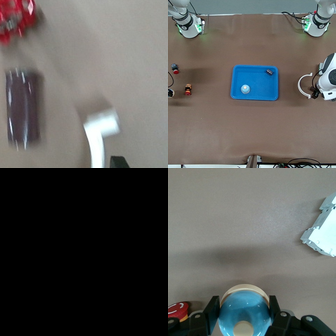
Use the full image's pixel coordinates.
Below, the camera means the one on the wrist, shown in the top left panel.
How much jaw opening does the dark capacitor at x=24, y=107 require in millimetres?
28 mm
How long is the dark capacitor at x=24, y=107 in actual size in millimetres?
66 mm
Depth of the dark capacitor at x=24, y=107 from the viewer in millimetres?
225 mm
